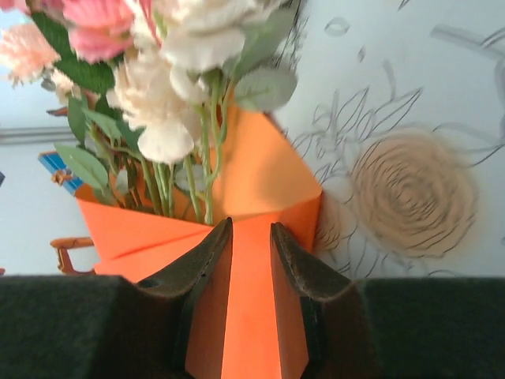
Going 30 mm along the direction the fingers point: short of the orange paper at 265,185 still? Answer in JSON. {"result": false}
